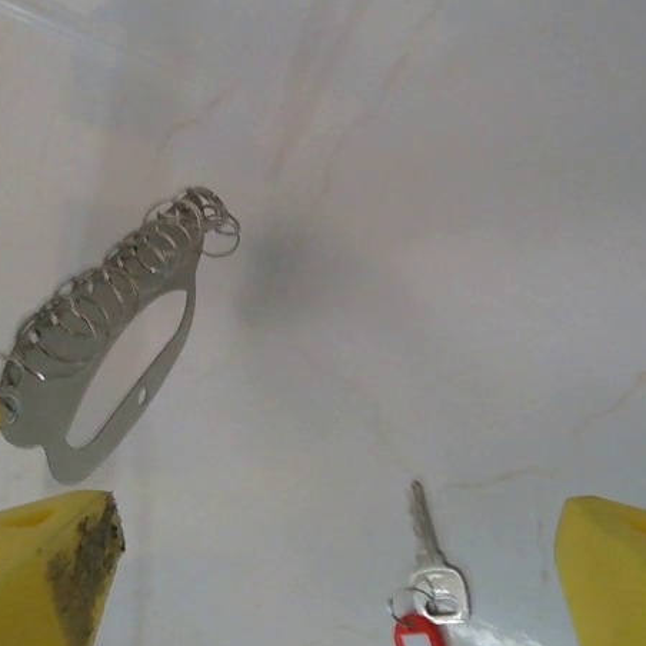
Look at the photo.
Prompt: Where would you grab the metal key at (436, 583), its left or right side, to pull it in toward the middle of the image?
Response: left

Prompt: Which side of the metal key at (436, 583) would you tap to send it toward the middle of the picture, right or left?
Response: right

